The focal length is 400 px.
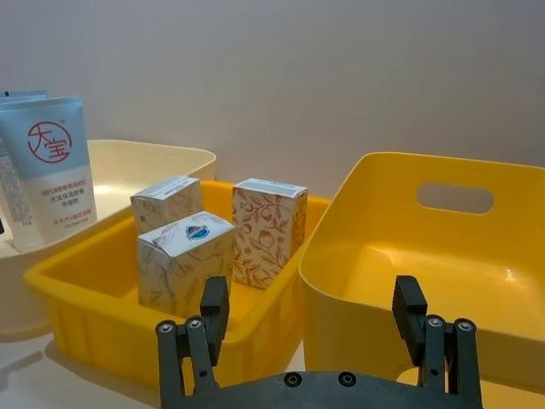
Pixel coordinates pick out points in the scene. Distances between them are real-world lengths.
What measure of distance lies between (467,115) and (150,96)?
1.428 feet

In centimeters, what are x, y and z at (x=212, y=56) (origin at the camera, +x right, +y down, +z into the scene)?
(-7.9, -19.7, 53.7)

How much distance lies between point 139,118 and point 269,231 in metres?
0.362

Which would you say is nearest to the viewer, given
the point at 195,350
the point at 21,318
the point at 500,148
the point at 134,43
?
the point at 195,350

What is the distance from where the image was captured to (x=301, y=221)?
0.377m

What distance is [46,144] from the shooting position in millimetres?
370

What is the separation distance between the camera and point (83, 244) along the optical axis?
33.3 centimetres

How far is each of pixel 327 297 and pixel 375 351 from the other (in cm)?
3.7

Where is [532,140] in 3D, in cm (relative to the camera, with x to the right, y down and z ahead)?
(27.4, -6.8, 41.1)

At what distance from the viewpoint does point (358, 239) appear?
45.0cm

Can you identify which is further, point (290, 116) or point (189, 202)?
point (290, 116)

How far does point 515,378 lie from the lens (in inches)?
6.93

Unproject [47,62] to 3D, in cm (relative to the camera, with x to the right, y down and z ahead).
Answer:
(-36.7, -23.2, 66.6)

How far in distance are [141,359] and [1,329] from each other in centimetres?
13.9

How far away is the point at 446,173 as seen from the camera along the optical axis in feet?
1.397

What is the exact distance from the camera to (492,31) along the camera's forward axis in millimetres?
394

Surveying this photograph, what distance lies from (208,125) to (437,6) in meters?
0.324

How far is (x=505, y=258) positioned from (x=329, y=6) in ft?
1.126

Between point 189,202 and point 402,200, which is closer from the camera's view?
point 189,202

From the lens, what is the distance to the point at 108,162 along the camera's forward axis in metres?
0.652

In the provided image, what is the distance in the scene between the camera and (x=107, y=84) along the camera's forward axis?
62.9cm

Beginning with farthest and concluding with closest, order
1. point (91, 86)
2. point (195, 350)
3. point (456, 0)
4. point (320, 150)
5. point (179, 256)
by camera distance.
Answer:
1. point (91, 86)
2. point (320, 150)
3. point (456, 0)
4. point (179, 256)
5. point (195, 350)
